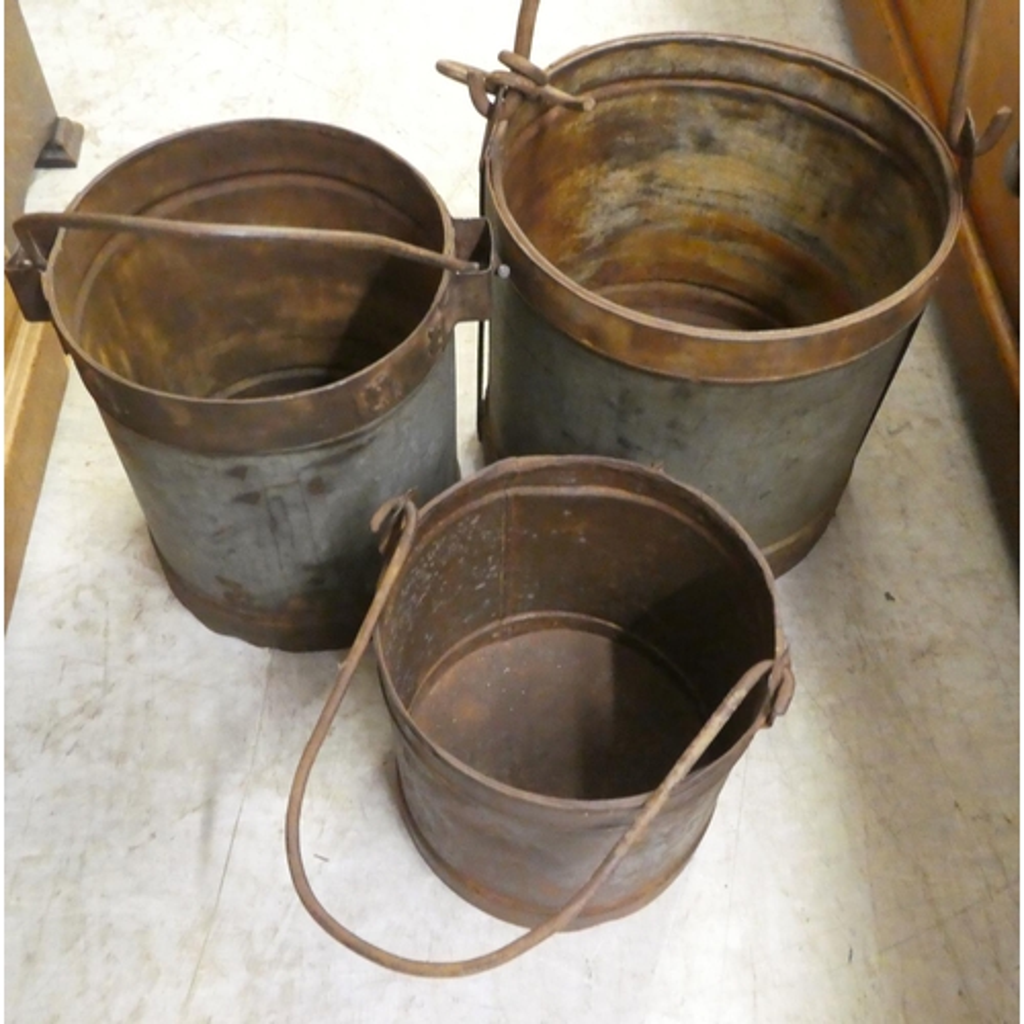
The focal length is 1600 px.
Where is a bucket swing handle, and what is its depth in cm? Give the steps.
Position in the image: (650, 809)
Opposite edges: (289, 809), (785, 707)
Apparent span = √((785 − 289)² + (809 − 707)²) = 506 px
Actual span ≈ 26.5 cm
Depth = focal length × actual span ÷ apparent span = 1600 × 26.5 ÷ 506 = 83.8 cm
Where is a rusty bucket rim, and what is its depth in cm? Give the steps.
Position in the image: (699, 332)
Opposite edges: (494, 226), (953, 242)
Apparent span = √((953 − 494)² + (242 − 226)²) = 459 px
Actual span ≈ 26.5 cm
Depth = focal length × actual span ÷ apparent span = 1600 × 26.5 ÷ 459 = 92.4 cm
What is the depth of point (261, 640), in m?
1.06
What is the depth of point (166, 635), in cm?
108.2
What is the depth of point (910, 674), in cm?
108.0
